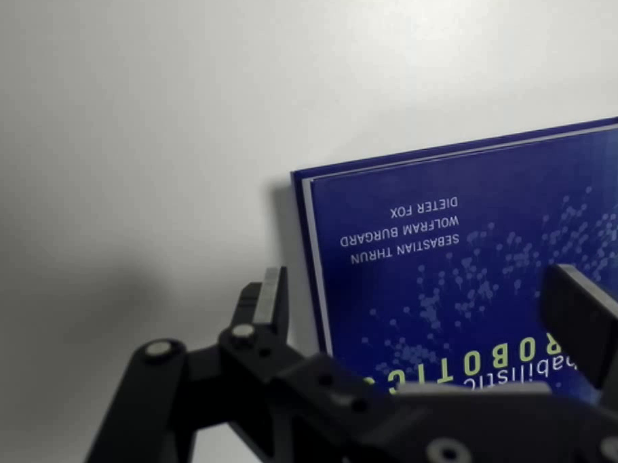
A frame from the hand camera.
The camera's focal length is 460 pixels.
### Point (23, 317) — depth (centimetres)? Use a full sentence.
The picture puts point (23, 317) at a depth of 24.3 cm.

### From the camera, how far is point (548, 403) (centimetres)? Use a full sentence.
Along the camera's viewing axis, point (548, 403) is 8.4 cm out.

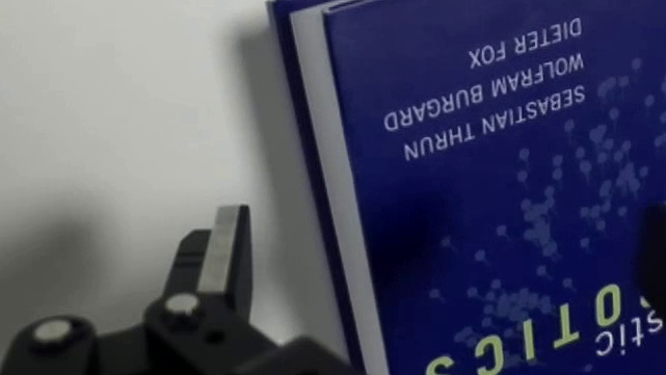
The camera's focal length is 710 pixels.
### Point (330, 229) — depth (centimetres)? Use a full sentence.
The picture puts point (330, 229) at a depth of 22.9 cm.

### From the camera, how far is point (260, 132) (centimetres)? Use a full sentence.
Along the camera's viewing axis, point (260, 132) is 21.1 cm out.

